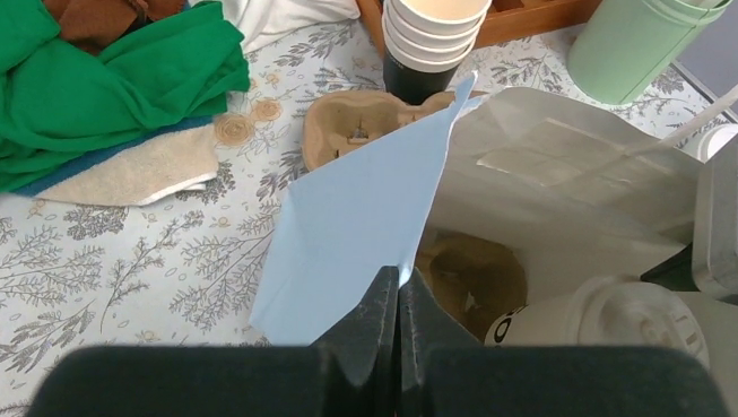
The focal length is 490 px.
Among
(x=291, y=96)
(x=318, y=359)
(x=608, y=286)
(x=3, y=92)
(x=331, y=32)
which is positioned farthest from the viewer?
(x=331, y=32)

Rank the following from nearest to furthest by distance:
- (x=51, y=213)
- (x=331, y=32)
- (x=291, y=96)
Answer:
(x=51, y=213)
(x=291, y=96)
(x=331, y=32)

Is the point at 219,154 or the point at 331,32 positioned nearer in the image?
the point at 219,154

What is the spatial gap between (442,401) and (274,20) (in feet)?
1.871

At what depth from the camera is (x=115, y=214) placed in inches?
18.38

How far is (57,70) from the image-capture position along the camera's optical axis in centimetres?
40.2

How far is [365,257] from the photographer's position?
17.0cm

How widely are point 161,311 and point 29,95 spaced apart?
0.200 metres

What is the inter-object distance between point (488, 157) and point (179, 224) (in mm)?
338

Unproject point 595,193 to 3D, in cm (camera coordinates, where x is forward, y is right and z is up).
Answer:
(23.1, 11.2, 0.7)

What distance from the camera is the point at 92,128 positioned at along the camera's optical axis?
1.368 ft

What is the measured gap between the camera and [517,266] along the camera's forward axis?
0.349m

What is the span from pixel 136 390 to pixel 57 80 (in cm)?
44.7

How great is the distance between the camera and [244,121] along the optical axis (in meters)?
0.517

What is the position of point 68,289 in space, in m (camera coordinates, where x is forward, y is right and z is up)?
(0.437, -0.257, -0.070)

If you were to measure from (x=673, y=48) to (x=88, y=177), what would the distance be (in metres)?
0.584

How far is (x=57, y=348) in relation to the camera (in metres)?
0.419

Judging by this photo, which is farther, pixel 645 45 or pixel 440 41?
pixel 645 45

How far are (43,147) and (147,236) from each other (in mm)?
108

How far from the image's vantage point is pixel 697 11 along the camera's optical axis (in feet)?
1.411

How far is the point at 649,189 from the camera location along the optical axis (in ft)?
0.702

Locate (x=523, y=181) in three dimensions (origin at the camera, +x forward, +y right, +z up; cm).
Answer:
(24.2, 7.9, 1.4)

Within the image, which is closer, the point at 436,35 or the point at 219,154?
the point at 436,35
